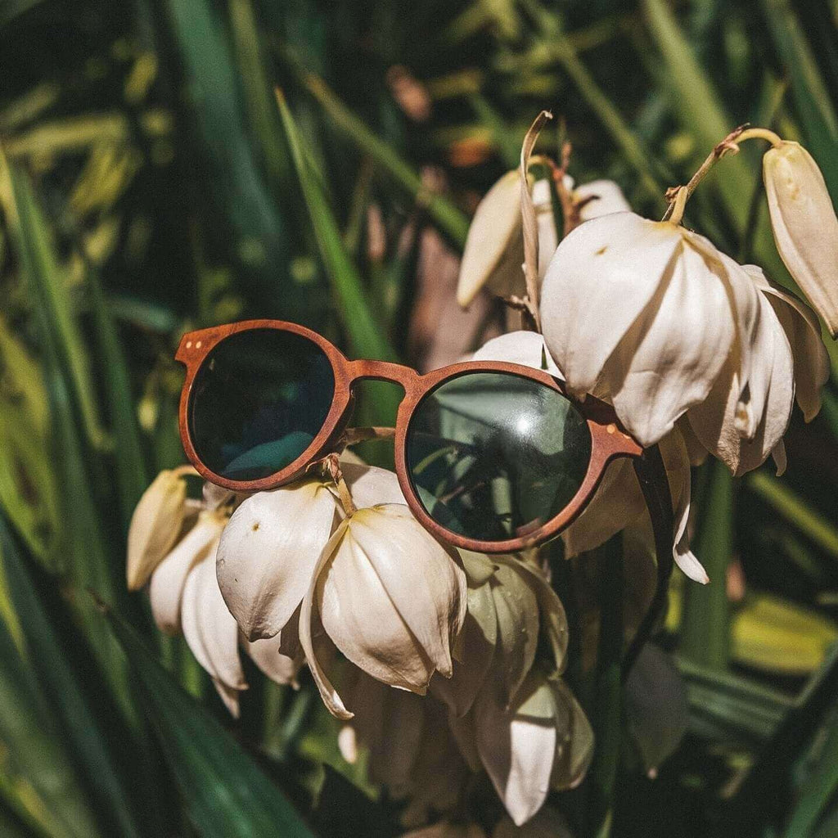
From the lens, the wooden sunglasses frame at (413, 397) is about 38.3 centimeters away.
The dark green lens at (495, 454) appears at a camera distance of 38.5 centimeters.
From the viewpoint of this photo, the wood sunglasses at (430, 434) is 38.6 centimeters away.
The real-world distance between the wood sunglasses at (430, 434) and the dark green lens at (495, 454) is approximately 1.9 centimeters.
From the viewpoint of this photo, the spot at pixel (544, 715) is 40.8 centimeters away.
